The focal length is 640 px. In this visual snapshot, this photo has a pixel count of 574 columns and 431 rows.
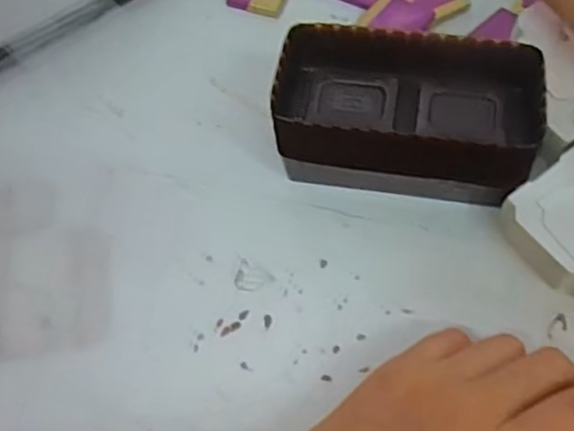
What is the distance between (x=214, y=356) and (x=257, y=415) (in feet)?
0.10

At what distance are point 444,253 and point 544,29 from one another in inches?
5.07

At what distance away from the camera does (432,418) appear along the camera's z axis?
21.8 centimetres

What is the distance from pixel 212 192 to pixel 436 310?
12.1 centimetres

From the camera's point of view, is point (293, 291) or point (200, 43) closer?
point (293, 291)

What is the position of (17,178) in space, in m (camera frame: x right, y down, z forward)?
(-0.127, -0.018, 0.316)

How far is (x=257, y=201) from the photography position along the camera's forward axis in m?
0.31

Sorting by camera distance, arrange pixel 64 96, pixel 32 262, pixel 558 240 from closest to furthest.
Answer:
1. pixel 558 240
2. pixel 32 262
3. pixel 64 96

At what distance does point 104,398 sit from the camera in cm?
27.6

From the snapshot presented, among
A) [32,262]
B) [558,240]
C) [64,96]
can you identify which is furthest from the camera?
[64,96]

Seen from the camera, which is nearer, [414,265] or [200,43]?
[414,265]

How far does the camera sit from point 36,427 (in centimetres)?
27.3

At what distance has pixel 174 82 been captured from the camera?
1.136ft

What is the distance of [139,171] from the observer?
12.69 inches

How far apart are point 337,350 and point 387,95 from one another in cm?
11.6

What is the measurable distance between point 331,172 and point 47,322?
0.460 feet

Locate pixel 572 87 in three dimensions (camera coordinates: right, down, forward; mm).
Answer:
(140, -63, 301)

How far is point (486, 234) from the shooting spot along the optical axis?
0.29m

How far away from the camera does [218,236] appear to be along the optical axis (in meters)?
0.30

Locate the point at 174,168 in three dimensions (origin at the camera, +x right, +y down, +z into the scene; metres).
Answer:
(-0.055, -0.023, 0.324)

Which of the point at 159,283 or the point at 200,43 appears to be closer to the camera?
the point at 159,283

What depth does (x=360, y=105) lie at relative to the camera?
0.944 ft

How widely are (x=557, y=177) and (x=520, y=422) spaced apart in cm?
12.3
